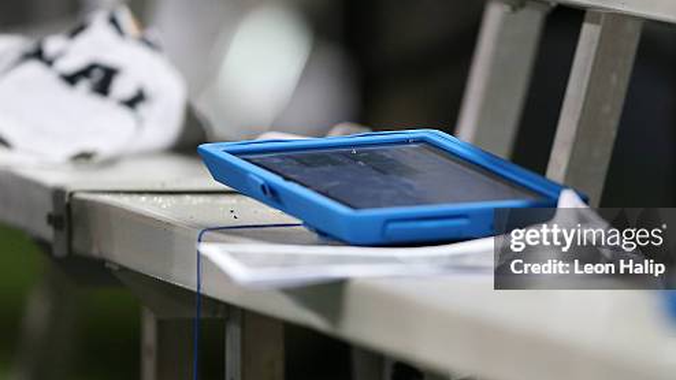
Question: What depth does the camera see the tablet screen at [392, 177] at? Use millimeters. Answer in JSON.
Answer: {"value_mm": 1930}

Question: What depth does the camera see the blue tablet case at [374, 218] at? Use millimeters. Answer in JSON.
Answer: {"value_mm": 1820}

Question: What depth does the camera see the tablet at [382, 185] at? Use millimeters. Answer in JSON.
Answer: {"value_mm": 1903}

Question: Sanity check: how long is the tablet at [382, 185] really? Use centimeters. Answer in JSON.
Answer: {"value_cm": 30.2}

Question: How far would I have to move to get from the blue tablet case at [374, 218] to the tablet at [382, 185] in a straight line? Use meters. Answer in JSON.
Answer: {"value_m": 0.087}

